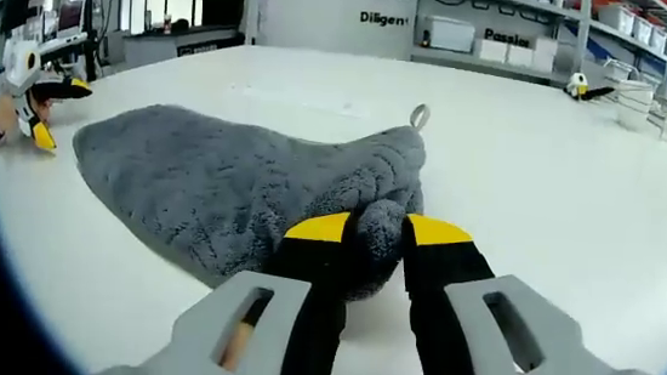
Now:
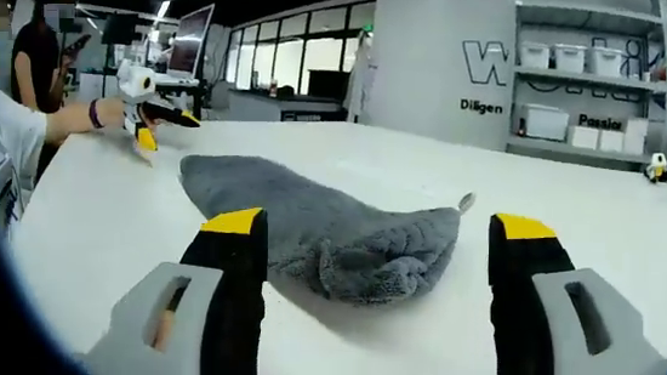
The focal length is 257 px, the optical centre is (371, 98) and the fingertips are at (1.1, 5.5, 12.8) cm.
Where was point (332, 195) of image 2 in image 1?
[257, 137]
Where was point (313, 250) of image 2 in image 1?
[256, 233]
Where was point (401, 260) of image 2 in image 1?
[373, 207]
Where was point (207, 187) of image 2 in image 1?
[105, 169]
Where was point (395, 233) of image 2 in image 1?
[362, 177]
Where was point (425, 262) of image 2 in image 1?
[400, 203]
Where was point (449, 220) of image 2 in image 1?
[415, 143]
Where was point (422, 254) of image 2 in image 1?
[395, 193]
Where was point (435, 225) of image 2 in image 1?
[404, 153]
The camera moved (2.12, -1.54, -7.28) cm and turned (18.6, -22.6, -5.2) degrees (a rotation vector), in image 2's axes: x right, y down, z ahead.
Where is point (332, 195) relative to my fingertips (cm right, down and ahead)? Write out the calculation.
Same point in image 1: (257, 137)
Lens distortion: too large to triangulate
Depth ≈ 29.0 cm
Right of the camera ≈ -4.7 cm
Down from the camera ≈ 11.6 cm
From the fingertips = (right, down, depth) - fingertips = (-4.7, 11.6, 29.0) - (1.1, 5.5, 12.8) = (-5.8, 6.1, 16.2) cm
Would the fingertips close on that exact spot? no
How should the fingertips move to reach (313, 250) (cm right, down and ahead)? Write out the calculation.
Same point in image 1: (256, 233)
Lens distortion: too large to triangulate
Depth ≈ 17.2 cm
Right of the camera ≈ -4.6 cm
Down from the camera ≈ 11.8 cm
From the fingertips = (right, down, depth) - fingertips = (-4.6, 11.8, 17.2) - (1.1, 5.5, 12.8) = (-5.7, 6.3, 4.4) cm
Would the fingertips close on that exact spot? no
